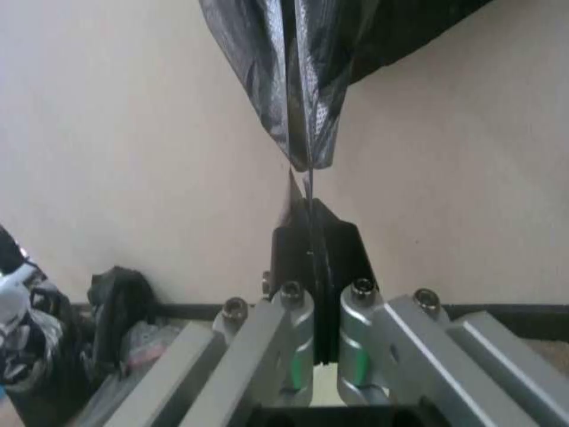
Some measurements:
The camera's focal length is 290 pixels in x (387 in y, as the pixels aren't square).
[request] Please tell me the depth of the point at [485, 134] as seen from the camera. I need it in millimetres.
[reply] The point at [485, 134] sits about 367 mm away.
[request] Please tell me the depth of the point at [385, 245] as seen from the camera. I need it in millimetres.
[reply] The point at [385, 245] sits about 520 mm away.
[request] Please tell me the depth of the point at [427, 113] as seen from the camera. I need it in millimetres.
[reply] The point at [427, 113] sits about 382 mm away.
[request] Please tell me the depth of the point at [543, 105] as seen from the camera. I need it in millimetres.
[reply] The point at [543, 105] sits about 328 mm away.
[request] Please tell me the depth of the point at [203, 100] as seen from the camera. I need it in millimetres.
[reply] The point at [203, 100] sits about 511 mm away.
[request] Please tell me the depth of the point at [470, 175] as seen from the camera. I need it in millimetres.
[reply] The point at [470, 175] sits about 400 mm away.
